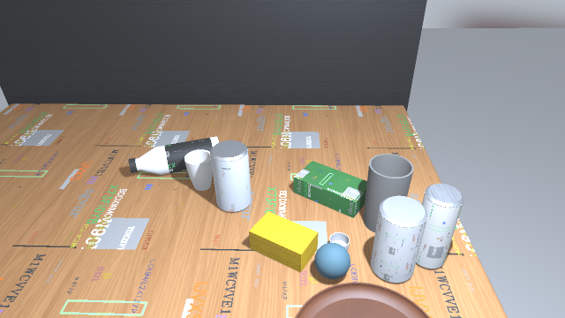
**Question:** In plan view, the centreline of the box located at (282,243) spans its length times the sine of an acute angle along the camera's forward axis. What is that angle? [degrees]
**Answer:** 32 deg

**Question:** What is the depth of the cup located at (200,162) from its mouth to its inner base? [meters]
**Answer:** 0.065 m

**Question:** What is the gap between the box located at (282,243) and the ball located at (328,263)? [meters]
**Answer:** 0.014 m

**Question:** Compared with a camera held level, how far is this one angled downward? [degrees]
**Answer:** 34 deg

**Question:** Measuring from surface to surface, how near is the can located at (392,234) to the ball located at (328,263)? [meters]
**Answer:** 0.036 m

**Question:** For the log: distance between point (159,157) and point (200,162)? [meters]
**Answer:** 0.085 m

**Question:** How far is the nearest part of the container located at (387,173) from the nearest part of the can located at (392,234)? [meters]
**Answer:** 0.036 m

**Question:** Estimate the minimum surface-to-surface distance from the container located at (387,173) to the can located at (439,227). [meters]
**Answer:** 0.040 m

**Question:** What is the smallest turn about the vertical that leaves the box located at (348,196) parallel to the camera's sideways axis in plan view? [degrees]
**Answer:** 35 deg

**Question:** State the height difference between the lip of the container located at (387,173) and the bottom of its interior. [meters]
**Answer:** 0.116 m

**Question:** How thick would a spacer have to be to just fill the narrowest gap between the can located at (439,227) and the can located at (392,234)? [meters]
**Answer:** 0.005 m

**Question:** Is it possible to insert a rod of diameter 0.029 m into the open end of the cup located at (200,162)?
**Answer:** Yep

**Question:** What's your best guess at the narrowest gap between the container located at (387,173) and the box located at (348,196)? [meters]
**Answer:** 0.012 m

